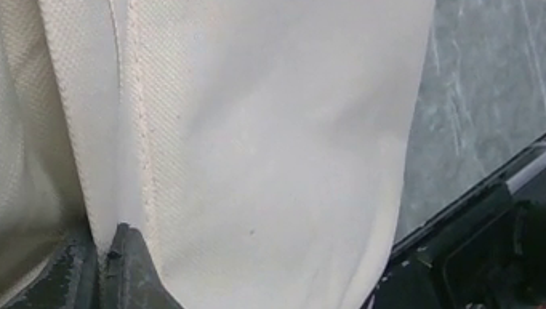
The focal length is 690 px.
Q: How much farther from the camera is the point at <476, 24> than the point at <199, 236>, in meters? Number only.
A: 0.334
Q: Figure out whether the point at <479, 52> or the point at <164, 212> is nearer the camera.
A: point at <164, 212>
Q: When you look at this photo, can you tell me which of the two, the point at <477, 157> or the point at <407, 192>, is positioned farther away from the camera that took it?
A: point at <477, 157>
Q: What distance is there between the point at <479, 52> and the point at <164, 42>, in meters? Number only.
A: 0.385
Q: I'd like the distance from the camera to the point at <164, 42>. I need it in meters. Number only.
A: 0.183
